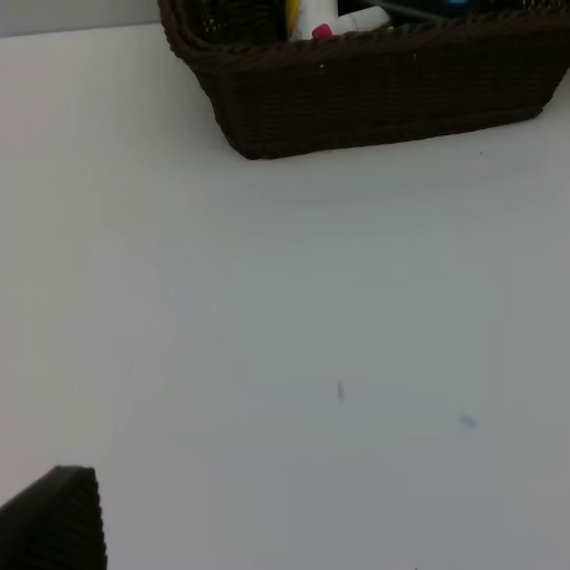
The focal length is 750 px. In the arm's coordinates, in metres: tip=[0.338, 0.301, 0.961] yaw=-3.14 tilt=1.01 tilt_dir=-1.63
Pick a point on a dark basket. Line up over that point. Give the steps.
Dark basket: at (391, 75)
Where the gripper would land: below the image
Gap right in the image ≈ 0.055 m
Gap up in the image ≈ 0.358 m
Image right, in the arm's axes = (cos(yaw), sin(yaw)) = (cos(-3.14), sin(-3.14)) = (-1.000, -0.002)
Image up, in the arm's axes = (-sin(yaw), cos(yaw)) = (0.002, -1.000)
Move = gap right * image right + gap up * image up = 0.055 * (-1.000, -0.002) + 0.358 * (0.002, -1.000) = (-0.054, -0.358) m
Goal = tip + move = (0.338, 0.301) + (-0.054, -0.358) = (0.284, -0.057) m
Length of the move = sqrt((-0.054)^2 + (-0.358)^2) = 0.362 m
Lined up before the move (within 0.02 m)? 0.362 >= 0.02, so no
